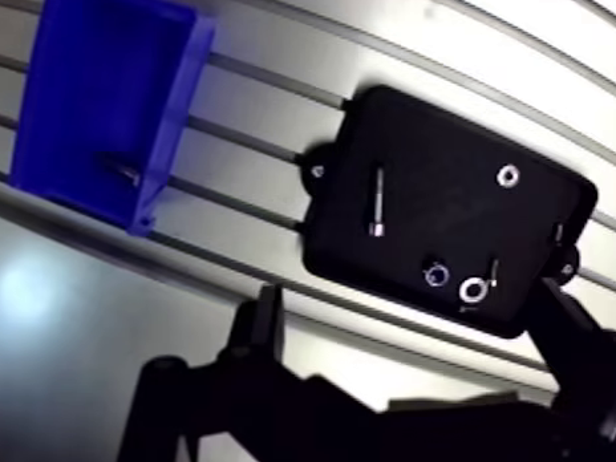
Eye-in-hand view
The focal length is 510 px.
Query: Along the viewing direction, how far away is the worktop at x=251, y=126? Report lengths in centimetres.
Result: ~36.6 centimetres
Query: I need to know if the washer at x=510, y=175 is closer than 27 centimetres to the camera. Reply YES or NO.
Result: NO
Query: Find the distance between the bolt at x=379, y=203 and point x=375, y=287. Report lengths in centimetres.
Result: ~7.0 centimetres
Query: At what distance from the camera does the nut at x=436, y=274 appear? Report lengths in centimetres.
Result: ~39.4 centimetres
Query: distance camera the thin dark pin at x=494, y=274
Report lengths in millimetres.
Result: ~390 millimetres
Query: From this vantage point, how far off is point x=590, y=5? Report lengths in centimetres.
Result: ~31.9 centimetres
